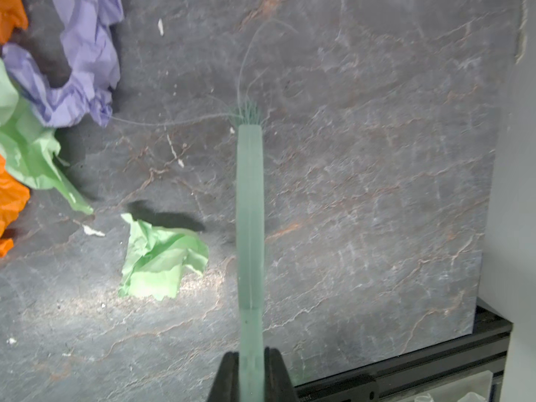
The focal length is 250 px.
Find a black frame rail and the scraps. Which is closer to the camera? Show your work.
Black frame rail: at (333, 391), depth ≈ 25.7 cm
Scraps: at (164, 258), depth ≈ 18.6 cm
Depths: 18.6 < 25.7
Answer: scraps
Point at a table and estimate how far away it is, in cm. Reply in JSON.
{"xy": [364, 193], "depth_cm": 24.3}
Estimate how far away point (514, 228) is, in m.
0.313
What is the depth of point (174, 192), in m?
0.202
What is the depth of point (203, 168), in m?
0.204
